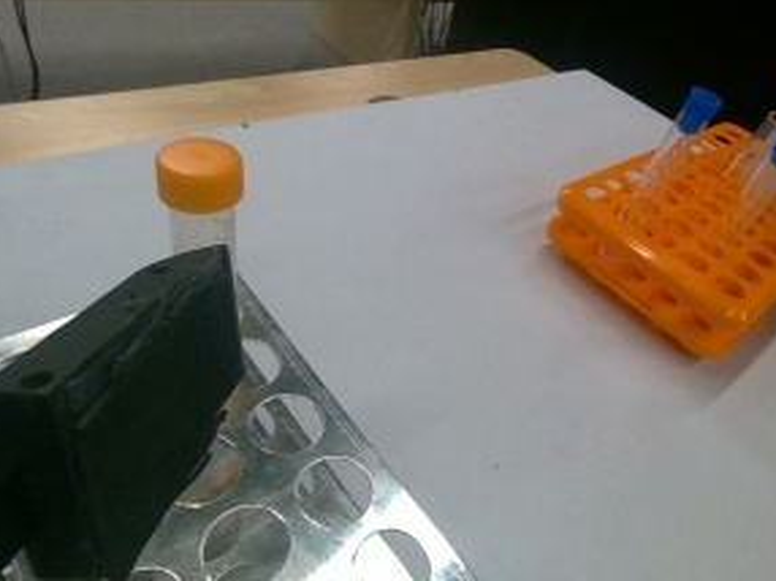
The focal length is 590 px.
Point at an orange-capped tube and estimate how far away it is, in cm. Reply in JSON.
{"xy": [196, 161], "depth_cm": 14.7}
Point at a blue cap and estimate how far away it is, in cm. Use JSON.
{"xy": [704, 101], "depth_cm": 28.6}
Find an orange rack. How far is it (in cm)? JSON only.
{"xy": [704, 283], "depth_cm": 30.1}
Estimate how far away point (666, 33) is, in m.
1.202
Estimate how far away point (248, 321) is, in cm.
17.9
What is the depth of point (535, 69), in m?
0.673
